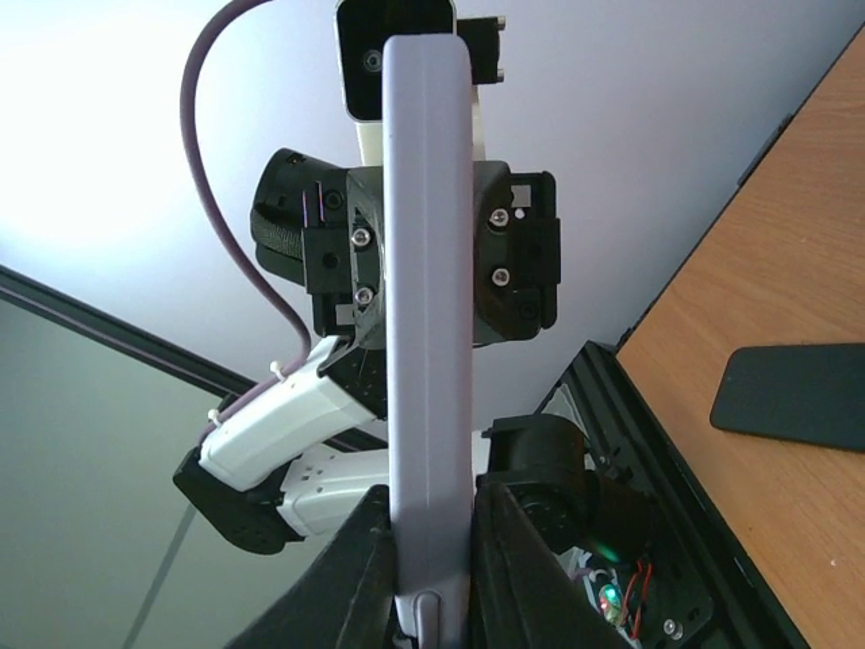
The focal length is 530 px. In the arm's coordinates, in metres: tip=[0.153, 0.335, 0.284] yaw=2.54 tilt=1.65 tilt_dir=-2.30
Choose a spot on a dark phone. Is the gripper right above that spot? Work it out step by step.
Dark phone: at (800, 392)
Where the gripper would land: right of the picture
Offset right in the picture ≈ 0.037 m, after correcting for the viewing angle (in raw pixels, the point is left of the landing spot)
Offset up in the picture ≈ 0.248 m
Picture right, in the arm's axes = (cos(yaw), sin(yaw)) = (cos(2.54), sin(2.54)) = (-0.824, 0.566)
Picture up, in the arm's axes = (-sin(yaw), cos(yaw)) = (-0.566, -0.824)
Move = offset right × picture right + offset up × picture up = 0.037 × (-0.824, 0.566) + 0.248 × (-0.566, -0.824) = (-0.171, -0.183) m
New position = tip + move = (0.153, 0.335) + (-0.171, -0.183) = (-0.018, 0.152) m
Length of the move = √((-0.171)² + (-0.183)²) = 0.250 m
Lined up (within 0.02 m)? 0.250 ≥ 0.02, so no
